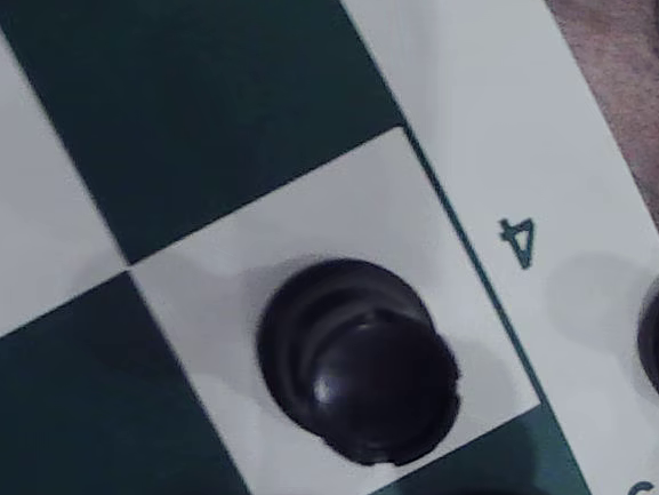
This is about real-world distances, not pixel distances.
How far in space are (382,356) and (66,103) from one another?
0.053m

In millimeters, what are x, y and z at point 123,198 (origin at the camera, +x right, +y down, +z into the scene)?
(-24, -6, 165)

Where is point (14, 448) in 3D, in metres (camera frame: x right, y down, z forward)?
(-0.038, 0.024, 0.166)

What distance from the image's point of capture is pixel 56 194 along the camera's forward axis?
0.539 feet

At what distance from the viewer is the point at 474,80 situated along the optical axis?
0.168 metres

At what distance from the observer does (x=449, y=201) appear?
168 millimetres

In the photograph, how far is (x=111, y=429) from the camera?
0.167 metres

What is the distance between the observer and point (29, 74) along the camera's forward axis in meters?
0.163

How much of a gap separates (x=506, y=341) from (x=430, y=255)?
14 millimetres

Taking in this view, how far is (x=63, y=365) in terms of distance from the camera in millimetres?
166

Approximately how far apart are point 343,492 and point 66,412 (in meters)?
0.035

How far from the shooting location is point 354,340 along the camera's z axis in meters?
0.135

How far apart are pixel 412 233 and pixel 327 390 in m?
0.037

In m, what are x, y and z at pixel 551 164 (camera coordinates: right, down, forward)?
(0.027, -0.010, 0.169)

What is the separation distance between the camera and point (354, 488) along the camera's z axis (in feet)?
0.558

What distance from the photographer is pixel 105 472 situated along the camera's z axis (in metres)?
0.168
